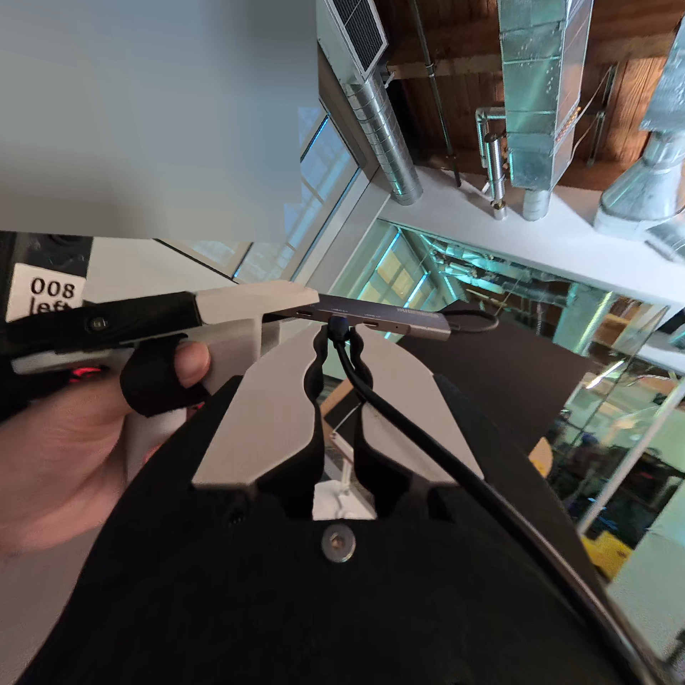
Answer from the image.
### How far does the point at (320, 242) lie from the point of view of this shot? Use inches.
The z-distance from the camera to the point at (320, 242) is 145.4 in.

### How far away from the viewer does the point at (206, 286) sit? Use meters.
From the lens, the point at (206, 286) is about 2.991 m away.

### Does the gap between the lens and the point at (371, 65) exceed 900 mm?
yes

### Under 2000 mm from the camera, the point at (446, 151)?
no

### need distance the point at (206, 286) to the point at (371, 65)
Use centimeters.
Measured point to point, the point at (206, 286) and the point at (371, 65) are 235.8 cm apart.

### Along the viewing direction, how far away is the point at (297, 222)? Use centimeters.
In this image, the depth of the point at (297, 222) is roughly 343.5 cm.

